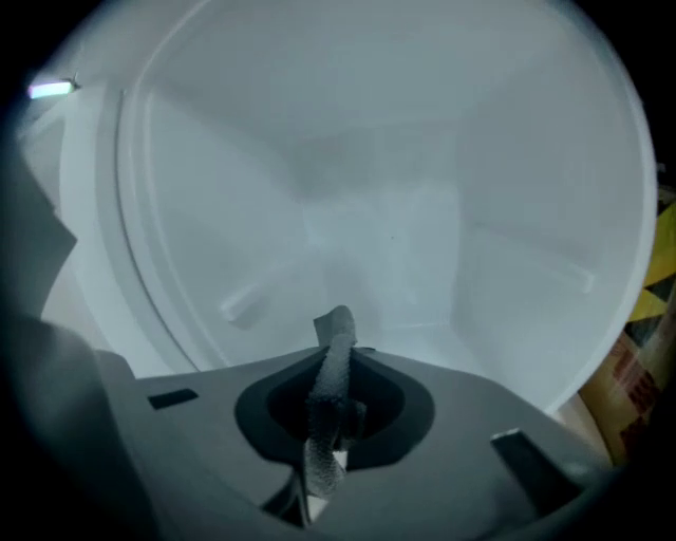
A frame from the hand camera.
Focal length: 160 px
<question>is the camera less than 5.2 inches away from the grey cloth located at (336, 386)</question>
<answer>Yep</answer>
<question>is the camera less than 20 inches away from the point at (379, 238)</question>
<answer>Yep</answer>
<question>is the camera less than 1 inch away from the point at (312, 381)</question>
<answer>Nope</answer>
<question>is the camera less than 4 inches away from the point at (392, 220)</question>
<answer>Nope</answer>
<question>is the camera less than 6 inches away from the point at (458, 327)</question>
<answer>Nope</answer>
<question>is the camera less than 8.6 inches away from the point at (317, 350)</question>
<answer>Yep</answer>
